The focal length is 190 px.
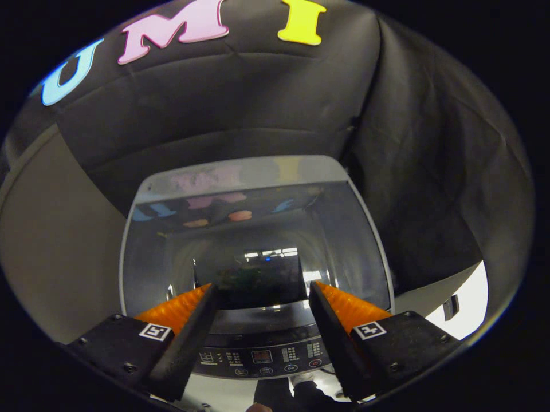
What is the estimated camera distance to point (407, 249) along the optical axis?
2.044 ft

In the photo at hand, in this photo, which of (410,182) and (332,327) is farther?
(410,182)

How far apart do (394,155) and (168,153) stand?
2.761ft

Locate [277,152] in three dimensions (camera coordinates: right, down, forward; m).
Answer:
(0.010, -0.252, 0.743)

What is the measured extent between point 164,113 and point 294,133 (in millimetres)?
483

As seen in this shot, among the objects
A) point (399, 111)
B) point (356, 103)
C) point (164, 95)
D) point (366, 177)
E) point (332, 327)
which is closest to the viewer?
point (332, 327)

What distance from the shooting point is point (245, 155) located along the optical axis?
71.4cm

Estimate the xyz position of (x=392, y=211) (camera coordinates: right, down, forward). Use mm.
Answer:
(489, 20, 674)

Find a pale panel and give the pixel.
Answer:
(55,240)

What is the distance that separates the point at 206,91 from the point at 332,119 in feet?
1.596

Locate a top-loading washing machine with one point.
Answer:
(255,337)

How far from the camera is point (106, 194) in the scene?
0.601 metres

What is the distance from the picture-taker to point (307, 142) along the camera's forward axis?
0.738 m

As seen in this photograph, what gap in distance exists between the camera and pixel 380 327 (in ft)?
0.210

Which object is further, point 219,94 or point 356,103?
point 356,103

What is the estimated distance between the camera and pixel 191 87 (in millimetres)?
422

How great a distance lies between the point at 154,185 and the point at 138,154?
19.01 inches

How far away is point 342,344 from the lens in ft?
0.209

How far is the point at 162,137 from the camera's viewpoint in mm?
529
